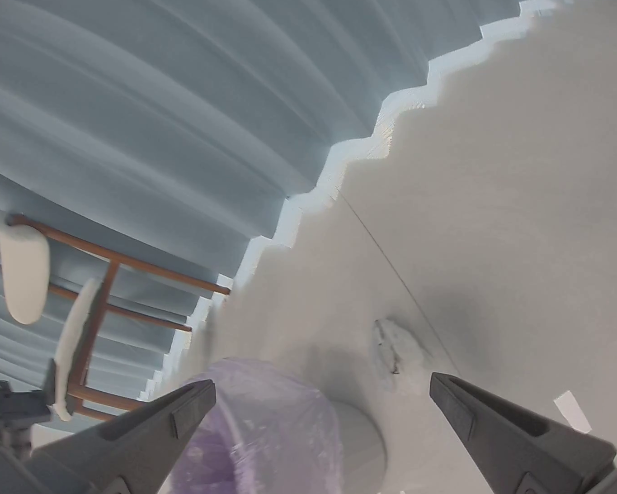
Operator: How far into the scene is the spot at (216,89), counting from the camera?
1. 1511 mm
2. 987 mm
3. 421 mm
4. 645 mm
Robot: 3
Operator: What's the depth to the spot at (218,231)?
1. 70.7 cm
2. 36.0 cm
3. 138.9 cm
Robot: 1
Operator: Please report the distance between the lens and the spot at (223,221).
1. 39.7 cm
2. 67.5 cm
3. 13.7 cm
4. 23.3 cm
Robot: 2
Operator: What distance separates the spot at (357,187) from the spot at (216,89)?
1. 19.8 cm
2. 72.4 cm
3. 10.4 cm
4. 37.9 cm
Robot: 4
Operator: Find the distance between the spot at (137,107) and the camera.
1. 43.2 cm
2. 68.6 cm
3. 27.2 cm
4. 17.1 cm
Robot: 1
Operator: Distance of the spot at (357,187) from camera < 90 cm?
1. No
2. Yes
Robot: 2
